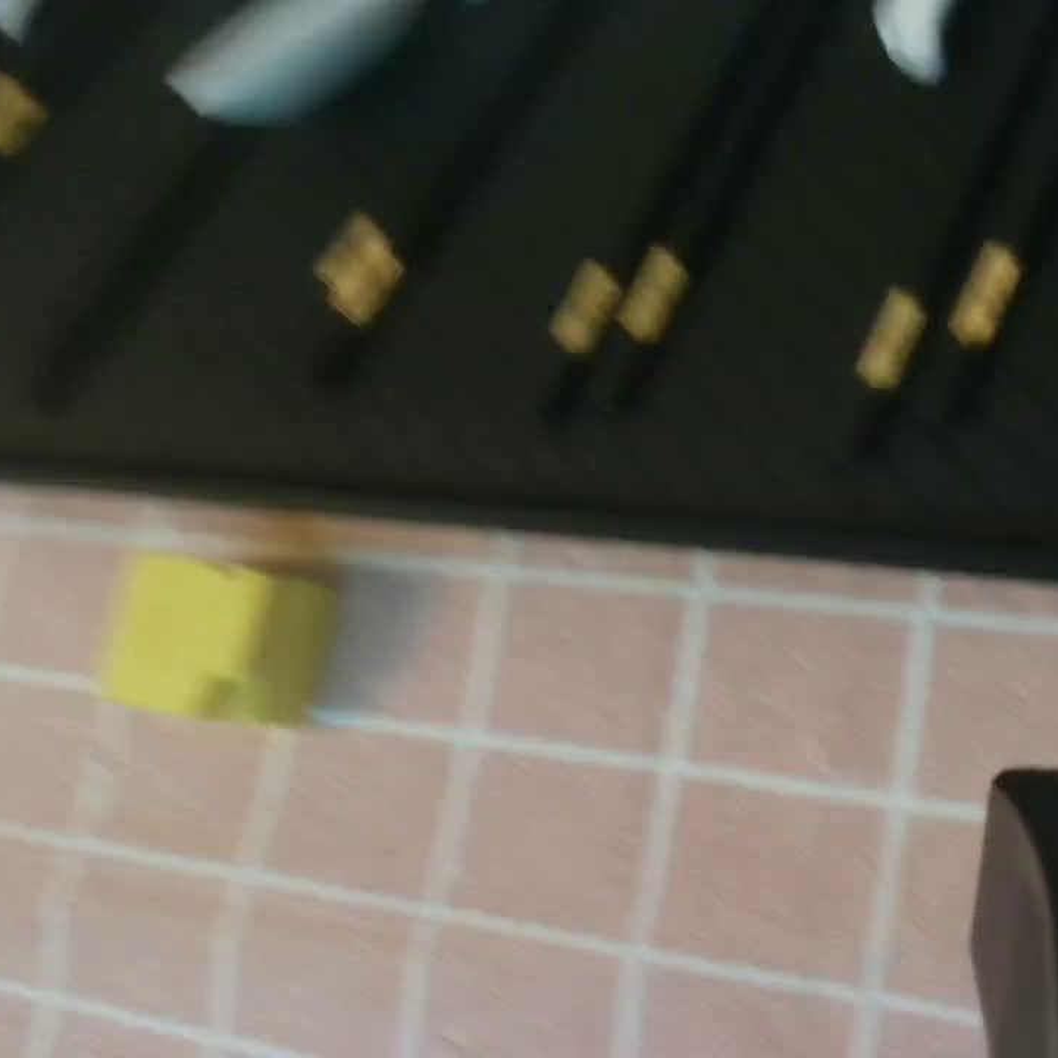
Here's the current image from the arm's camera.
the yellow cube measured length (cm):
5.4
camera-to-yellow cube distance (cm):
30.5
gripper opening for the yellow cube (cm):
3.7
